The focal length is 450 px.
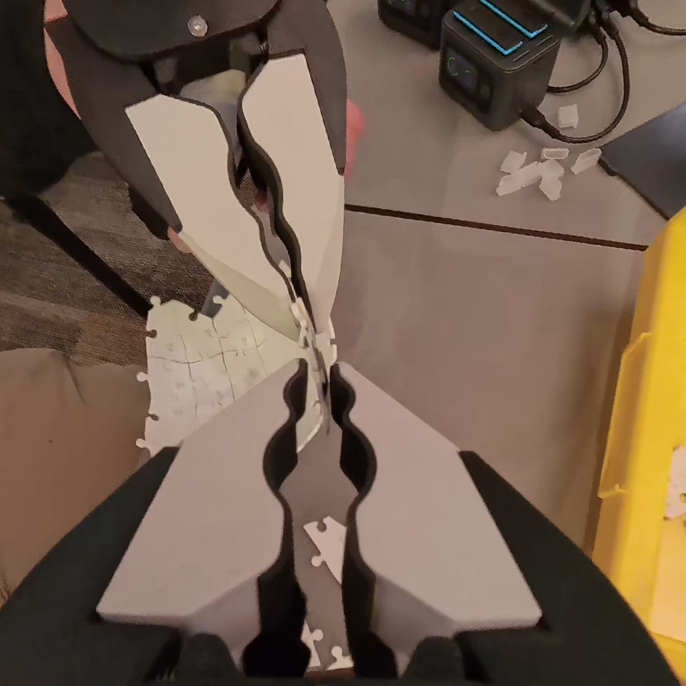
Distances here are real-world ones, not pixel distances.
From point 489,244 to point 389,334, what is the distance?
0.296 ft

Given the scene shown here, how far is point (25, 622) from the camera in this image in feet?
0.179

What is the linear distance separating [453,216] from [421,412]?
15.1 cm

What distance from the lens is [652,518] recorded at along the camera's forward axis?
187mm

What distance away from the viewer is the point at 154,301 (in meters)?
0.265

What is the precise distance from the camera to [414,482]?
0.277 feet

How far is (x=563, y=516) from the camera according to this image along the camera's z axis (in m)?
0.237

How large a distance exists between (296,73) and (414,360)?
170mm

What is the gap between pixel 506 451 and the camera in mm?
256

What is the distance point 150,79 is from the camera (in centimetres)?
16.5

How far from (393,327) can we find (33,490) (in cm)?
30.5

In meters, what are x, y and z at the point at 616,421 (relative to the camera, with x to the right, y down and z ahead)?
(0.133, 0.041, 0.225)

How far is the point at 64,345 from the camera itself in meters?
1.174

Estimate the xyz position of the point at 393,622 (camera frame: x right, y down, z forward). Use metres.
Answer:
(0.008, 0.044, 0.065)

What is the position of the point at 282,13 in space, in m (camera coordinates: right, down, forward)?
(-0.021, -0.108, 0.169)

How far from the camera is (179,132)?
158 mm
